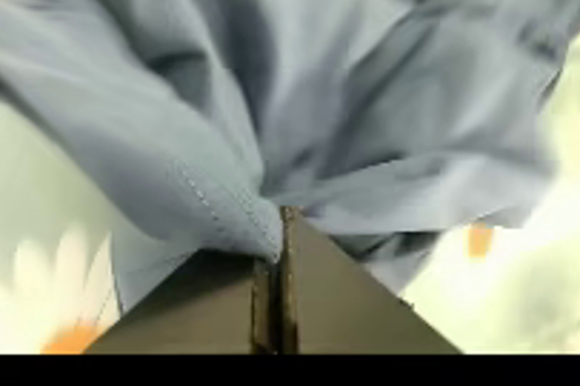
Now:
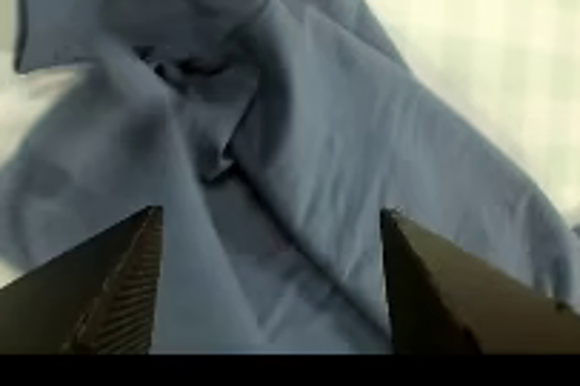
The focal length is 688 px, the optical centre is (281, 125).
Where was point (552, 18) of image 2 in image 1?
out of view
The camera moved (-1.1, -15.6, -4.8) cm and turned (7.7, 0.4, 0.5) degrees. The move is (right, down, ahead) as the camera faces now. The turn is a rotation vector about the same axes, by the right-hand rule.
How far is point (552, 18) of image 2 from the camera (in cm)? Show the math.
Same point in image 1: out of view, so can't triangulate
Depth ≈ 55.7 cm
